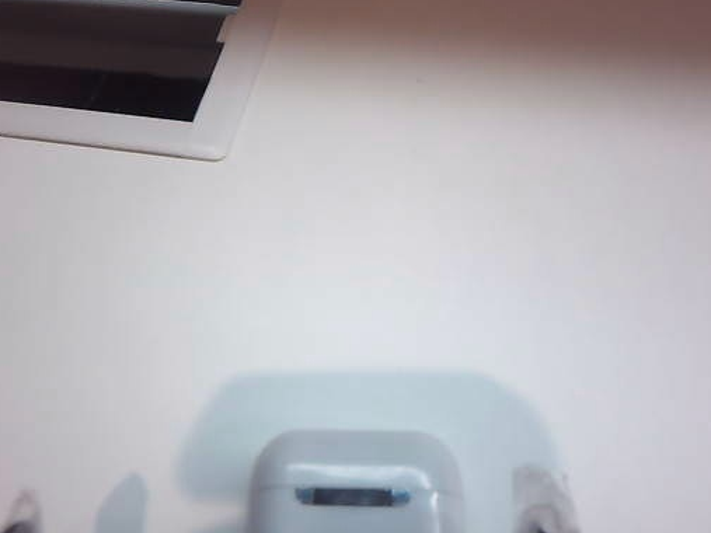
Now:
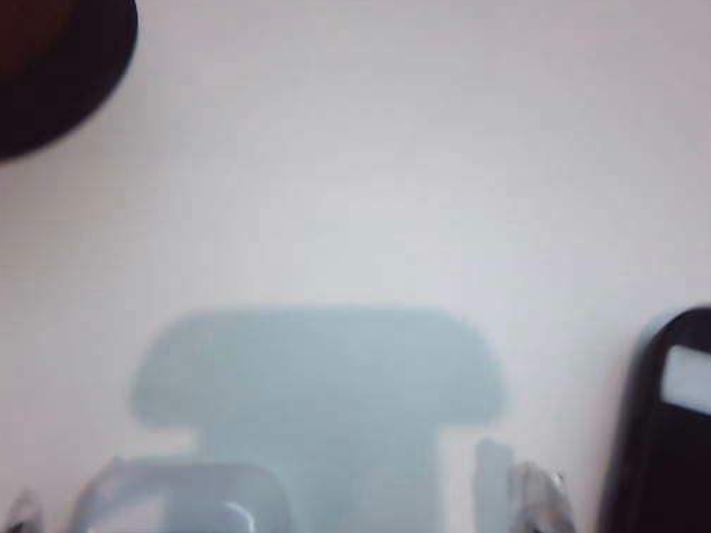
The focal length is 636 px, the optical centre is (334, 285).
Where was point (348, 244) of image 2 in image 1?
out of view
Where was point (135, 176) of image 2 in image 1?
out of view
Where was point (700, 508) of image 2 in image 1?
out of view
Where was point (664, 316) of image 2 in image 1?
out of view
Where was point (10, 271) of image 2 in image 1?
out of view
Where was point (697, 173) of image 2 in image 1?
out of view
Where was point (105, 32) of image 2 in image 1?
out of view
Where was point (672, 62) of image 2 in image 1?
out of view
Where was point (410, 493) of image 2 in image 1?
out of view
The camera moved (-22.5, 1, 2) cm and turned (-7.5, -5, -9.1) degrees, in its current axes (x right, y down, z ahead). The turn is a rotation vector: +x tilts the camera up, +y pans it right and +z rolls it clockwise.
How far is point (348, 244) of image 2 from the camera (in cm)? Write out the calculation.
In image 1: out of view, so can't triangulate
Estimated depth ~ 15.8 cm
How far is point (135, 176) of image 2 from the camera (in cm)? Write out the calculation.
In image 1: out of view, so can't triangulate
Estimated depth ~ 17.0 cm
